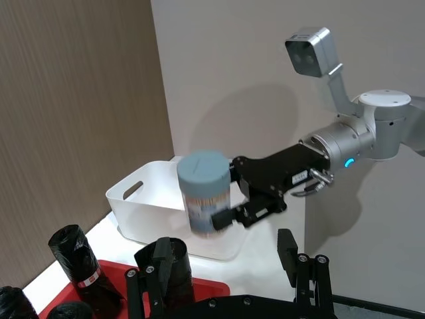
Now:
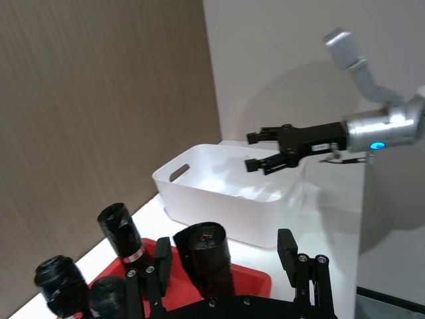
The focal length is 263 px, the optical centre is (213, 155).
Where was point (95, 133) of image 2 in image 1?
[42, 152]
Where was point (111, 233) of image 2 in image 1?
[64, 257]
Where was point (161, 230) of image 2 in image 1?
[116, 250]
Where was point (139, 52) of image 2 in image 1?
[90, 68]
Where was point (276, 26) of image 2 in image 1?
[225, 50]
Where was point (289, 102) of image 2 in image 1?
[238, 119]
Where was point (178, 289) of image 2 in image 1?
hidden
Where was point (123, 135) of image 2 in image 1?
[73, 152]
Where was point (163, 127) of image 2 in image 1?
[115, 143]
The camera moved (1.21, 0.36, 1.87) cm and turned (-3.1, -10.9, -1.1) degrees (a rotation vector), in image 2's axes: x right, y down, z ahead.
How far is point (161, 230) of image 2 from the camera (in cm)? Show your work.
Same point in image 1: (116, 250)
Lens distortion: small
Without the rotation = (116, 250) rotated by (3.1, 10.9, 1.1) degrees = (169, 229)
Disparity in x = 169 - 161 = 8 px, too small to triangulate
Estimated depth ~ 57.9 cm
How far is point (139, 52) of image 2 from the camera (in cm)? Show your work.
Same point in image 1: (90, 68)
Lens distortion: small
Without the rotation = (90, 68) rotated by (3.1, 10.9, 1.1) degrees = (147, 56)
Disparity in x = 147 - 139 = 8 px, too small to triangulate
Estimated depth ~ 62.4 cm
